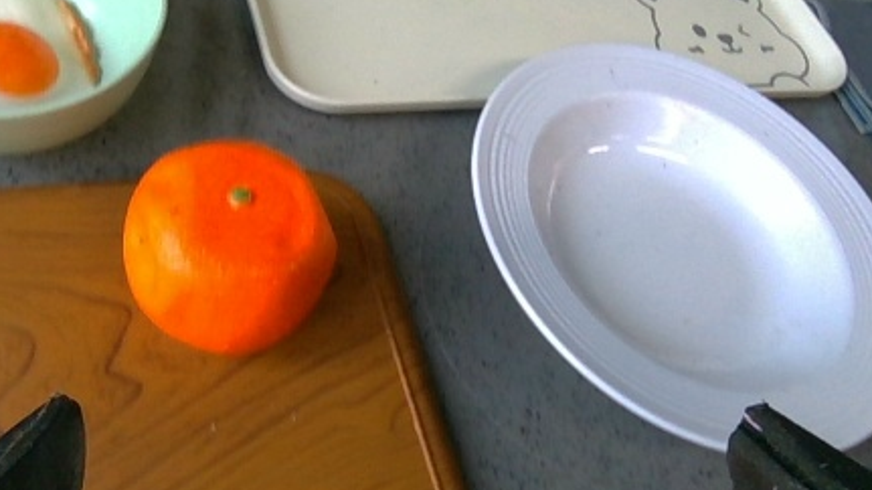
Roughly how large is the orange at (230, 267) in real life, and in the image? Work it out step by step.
Actual size ~ 7.1 cm
Endpoints: (230, 140), (230, 353)
Size in pixels = 353 - 140 = 213 px
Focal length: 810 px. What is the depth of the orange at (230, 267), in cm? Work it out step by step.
Depth = focal length * actual size / size in pixels = 810 * 7.1 / 213 = 27.0 cm
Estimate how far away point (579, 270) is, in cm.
35.7
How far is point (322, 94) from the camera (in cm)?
38.3
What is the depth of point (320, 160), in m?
0.363
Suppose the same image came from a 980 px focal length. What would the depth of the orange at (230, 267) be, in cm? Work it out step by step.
Depth = focal length * actual size / size in pixels = 980 * 7.1 / 213 = 32.7 cm
